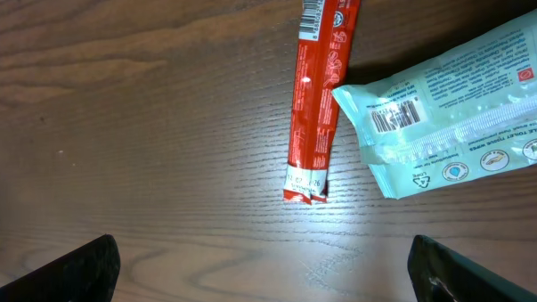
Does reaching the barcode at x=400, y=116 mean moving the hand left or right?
right
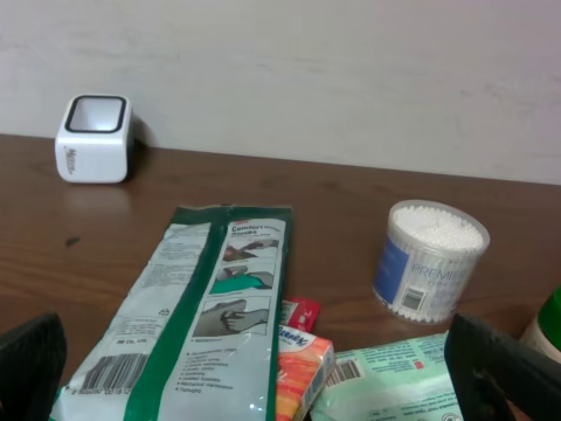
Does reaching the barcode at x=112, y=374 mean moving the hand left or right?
left
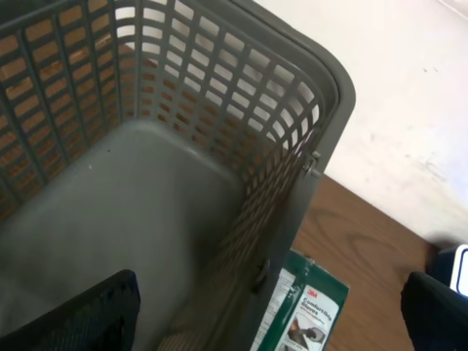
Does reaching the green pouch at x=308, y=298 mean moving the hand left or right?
right
